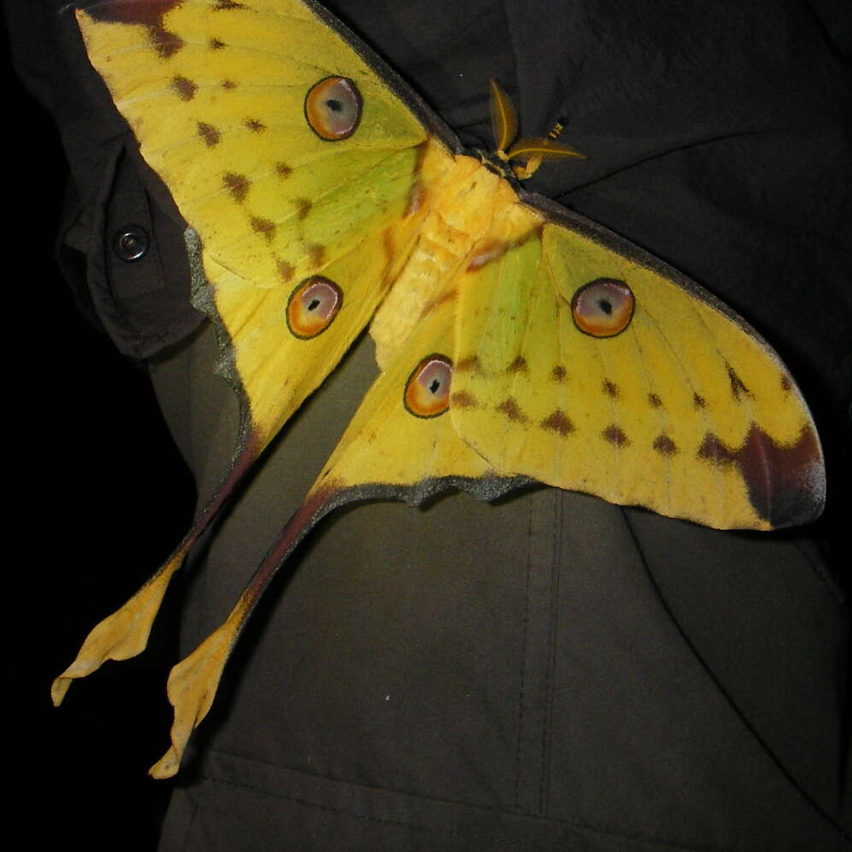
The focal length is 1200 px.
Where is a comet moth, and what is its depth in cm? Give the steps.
Position in the image: (421, 283)
Edge pixels: (80, 24), (768, 528)
Span in the image = sqrt((768 - 80)^2 + (528 - 24)^2) = 853 px
Physical span ≈ 14.0 cm
Distance from the camera = focal length * physical span / span in the image = 1200 * 14.0 / 853 = 19.7 cm
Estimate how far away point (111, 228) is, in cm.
22.9
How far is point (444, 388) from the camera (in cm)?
20.5
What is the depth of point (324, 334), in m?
0.207
